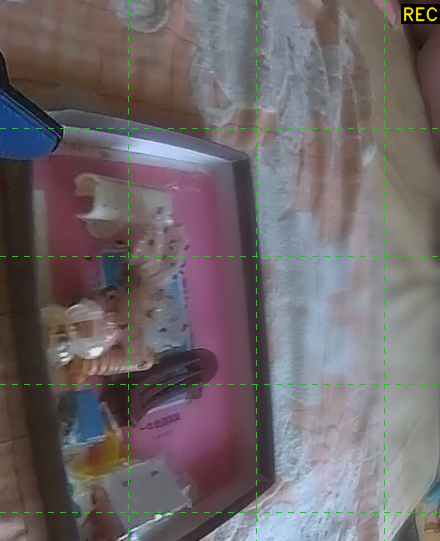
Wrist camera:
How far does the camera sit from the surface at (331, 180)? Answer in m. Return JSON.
{"answer_m": 0.667}
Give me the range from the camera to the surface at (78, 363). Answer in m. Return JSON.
{"answer_m": 0.306}
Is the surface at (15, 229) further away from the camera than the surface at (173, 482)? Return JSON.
{"answer": false}
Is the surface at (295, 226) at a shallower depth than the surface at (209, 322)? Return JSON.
{"answer": false}
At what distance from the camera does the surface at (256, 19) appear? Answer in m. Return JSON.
{"answer_m": 0.548}
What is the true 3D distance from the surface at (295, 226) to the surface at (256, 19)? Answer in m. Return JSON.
{"answer_m": 0.248}
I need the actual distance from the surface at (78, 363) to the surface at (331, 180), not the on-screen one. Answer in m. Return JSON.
{"answer_m": 0.466}
